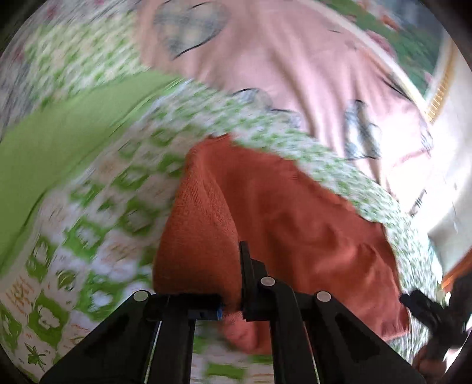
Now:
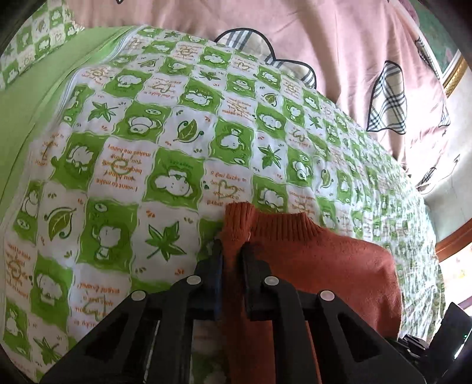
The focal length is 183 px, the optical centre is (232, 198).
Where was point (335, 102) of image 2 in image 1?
[316, 138]
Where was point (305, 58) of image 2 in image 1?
[291, 107]
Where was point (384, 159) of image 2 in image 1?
[363, 181]
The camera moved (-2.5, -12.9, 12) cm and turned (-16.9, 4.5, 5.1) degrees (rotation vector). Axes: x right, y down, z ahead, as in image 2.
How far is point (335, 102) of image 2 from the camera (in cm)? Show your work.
Match in image 1: (316, 138)
Lens distortion: too large to triangulate
Depth ≈ 29.4 cm
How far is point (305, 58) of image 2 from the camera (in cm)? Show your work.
Match in image 1: (291, 107)
Lens distortion: too large to triangulate
Depth ≈ 22.6 cm
